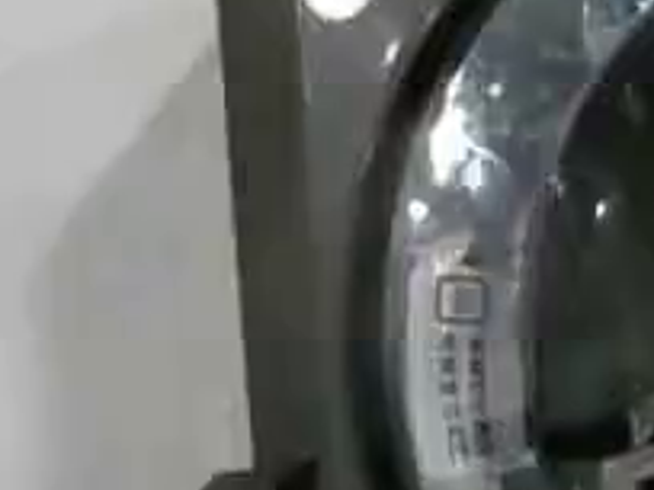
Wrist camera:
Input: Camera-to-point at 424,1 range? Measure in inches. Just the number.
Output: 21.4
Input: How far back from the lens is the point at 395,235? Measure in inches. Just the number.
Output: 21.1
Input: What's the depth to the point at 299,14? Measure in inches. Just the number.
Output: 21.7
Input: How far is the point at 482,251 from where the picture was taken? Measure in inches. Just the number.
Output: 20.9
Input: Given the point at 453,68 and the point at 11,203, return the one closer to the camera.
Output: point at 453,68
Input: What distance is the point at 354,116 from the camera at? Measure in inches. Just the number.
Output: 21.6
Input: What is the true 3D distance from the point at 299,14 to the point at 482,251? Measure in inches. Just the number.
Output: 6.0
